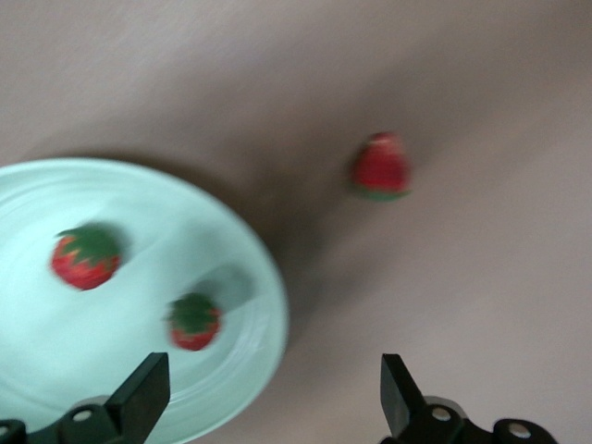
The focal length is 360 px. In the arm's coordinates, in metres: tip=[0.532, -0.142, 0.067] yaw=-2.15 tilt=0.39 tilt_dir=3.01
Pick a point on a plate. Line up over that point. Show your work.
Plate: pixel (242, 278)
Where the gripper would land: (266, 299)
Error right in the picture ≈ -0.012 m
Error up in the picture ≈ 0.008 m
Picture right, in the arm's axes = (cos(yaw), sin(yaw)) = (cos(-2.15), sin(-2.15)) = (-0.547, -0.837)
Picture up, in the arm's axes = (-sin(yaw), cos(yaw)) = (0.837, -0.547)
Move = error right × picture right + error up × picture up = -0.012 × (-0.547, -0.837) + 0.008 × (0.837, -0.547) = (0.013, 0.006) m
New position = tip + move = (0.532, -0.142) + (0.013, 0.006) = (0.545, -0.136) m
Distance to move = √(0.013² + 0.006²) = 0.014 m
Lined up to begin with (within 0.02 m)? 0.014 < 0.02, so yes
